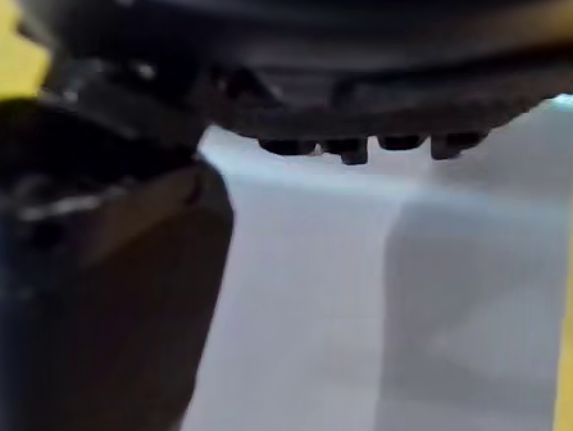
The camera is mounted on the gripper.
| camera range to the spot at pixel (x=190, y=246) (centimeters) | 6.3 |
| camera range to the spot at pixel (x=523, y=103) (centimeters) | 5.8 |
| camera range to the spot at pixel (x=62, y=235) (centimeters) | 4.4 |
| camera range to the spot at pixel (x=262, y=19) (centimeters) | 4.8 |
| camera range to the spot at pixel (x=409, y=41) (centimeters) | 5.0 |
| camera range to the spot at pixel (x=181, y=403) (centimeters) | 7.2 |
| camera-to-spot at pixel (x=103, y=0) distance (centimeters) | 4.8 |
